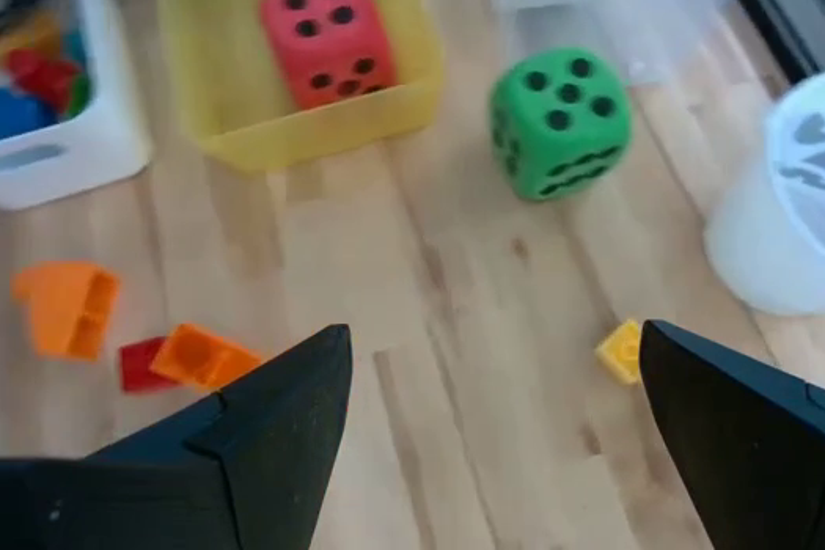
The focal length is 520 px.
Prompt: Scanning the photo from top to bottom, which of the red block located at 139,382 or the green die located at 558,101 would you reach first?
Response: The green die.

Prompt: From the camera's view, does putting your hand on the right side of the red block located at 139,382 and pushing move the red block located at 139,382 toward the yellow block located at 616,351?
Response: No.

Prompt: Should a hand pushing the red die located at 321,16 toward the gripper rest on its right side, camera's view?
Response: No.

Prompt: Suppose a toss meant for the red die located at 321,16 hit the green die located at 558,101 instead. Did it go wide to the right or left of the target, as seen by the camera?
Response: Right.

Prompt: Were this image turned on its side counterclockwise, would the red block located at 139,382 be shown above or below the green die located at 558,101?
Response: Below.

